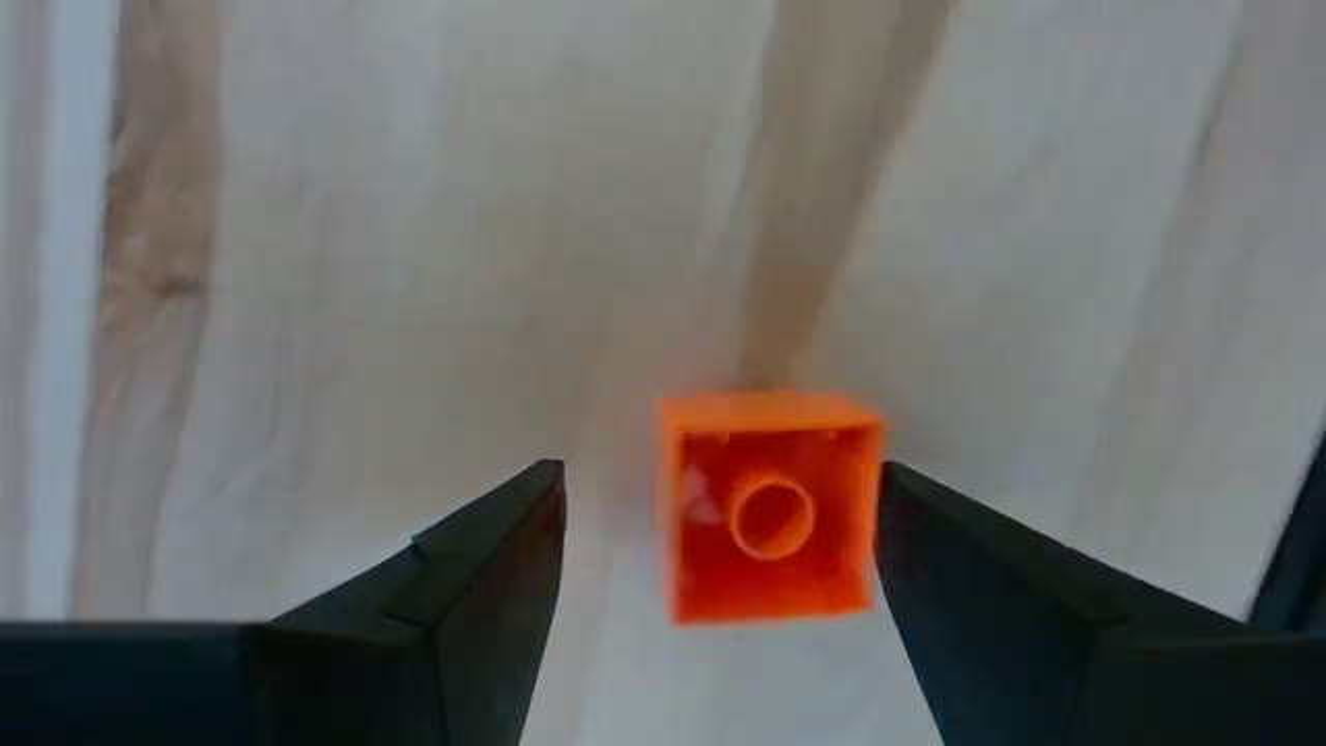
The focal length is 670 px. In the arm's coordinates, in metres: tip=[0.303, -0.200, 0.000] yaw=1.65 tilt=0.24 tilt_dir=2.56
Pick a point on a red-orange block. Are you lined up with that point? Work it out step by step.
Red-orange block: at (771, 452)
Where the gripper would land: (730, 496)
Error right in the image ≈ 0.006 m
Error up in the image ≈ 0.009 m
Image right, in the arm's axes = (cos(yaw), sin(yaw)) = (cos(1.65), sin(1.65)) = (-0.079, 0.997)
Image up, in the arm's axes = (-sin(yaw), cos(yaw)) = (-0.997, -0.079)
Move = error right · image right + error up · image up = 0.006 · (-0.079, 0.997) + 0.009 · (-0.997, -0.079) = (-0.009, 0.005) m
Target = tip + move = (0.303, -0.200) + (-0.009, 0.005) = (0.294, -0.195) m
Distance to move = √((-0.009)² + 0.005²) = 0.010 m
Lined up (within 0.02 m)? 0.010 < 0.02, so yes
